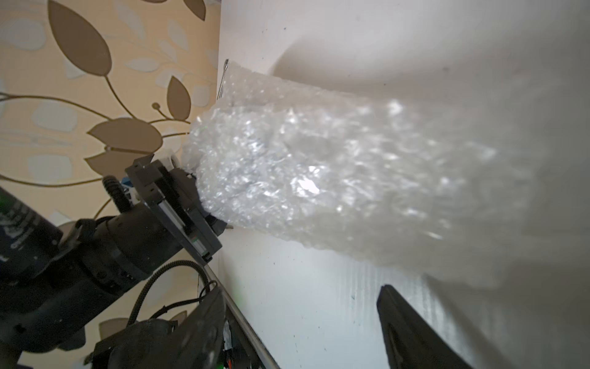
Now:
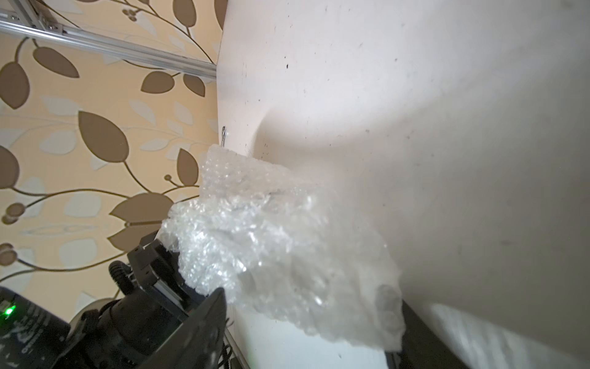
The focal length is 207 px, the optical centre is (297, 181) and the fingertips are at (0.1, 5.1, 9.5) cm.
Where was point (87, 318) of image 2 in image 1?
[83, 226]
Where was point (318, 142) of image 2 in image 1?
[367, 80]
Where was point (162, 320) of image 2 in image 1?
[163, 242]
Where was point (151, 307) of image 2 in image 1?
[152, 228]
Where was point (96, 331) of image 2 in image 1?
[92, 241]
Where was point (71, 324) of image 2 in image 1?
[62, 230]
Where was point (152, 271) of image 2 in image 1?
[157, 189]
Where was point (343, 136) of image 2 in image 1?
[406, 74]
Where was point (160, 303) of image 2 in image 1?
[164, 224]
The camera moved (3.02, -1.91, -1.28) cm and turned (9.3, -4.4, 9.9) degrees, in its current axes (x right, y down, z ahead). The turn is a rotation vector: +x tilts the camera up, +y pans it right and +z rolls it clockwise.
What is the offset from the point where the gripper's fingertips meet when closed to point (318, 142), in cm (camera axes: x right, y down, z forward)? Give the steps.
Same point in image 1: (367, 80)
Lens distortion: small
Corrected for the turn = (367, 80) rotated by (-9.3, 4.4, -9.9) degrees = (365, 106)
Disparity in x = 365 - 318 = 47 px
Pixels from centre = 365 - 297 = 68 px
Depth = (focal length * move right - pixels from centre * move ahead) / disparity = (207 * 3.02 - 68 * (-1.28)) / 47 = (625.14 - (-87.04)) / 47 = 712.18 / 47 = 15.2 cm
Right of the camera: about 1.6 cm
Down from the camera: about -2.7 cm
From the fingertips = (right, down, depth) - fingertips = (1.6, -2.7, 15.2) - (0.1, 5.1, 9.5) = (1.5, -7.8, 5.7) cm
Would closing now pinch that exact spot? no
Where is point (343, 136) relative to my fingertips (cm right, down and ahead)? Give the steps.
Same point in image 1: (406, 74)
Lens distortion: small
Corrected for the turn = (406, 74) rotated by (-9.3, 4.4, -9.9) degrees = (401, 93)
Disparity in x = 401 - 343 = 58 px
Pixels from centre = 401 - 297 = 104 px
Depth = (focal length * move right - pixels from centre * move ahead) / disparity = (207 * 3.02 - 104 * (-1.28)) / 58 = (625.14 - (-133.12)) / 58 = 758.26 / 58 = 13.1 cm
Right of the camera = (x - centre x) * depth / focal length = (343 - 297) * 13.1 / 207 = 2.9 cm
Down from the camera = (y - centre y) * depth / focal length = (136 - 181) * 13.1 / 207 = -2.8 cm
From the fingertips = (right, down, depth) - fingertips = (2.9, -2.8, 13.1) - (0.1, 5.1, 9.5) = (2.8, -7.9, 3.6) cm
Would closing now pinch that exact spot? no
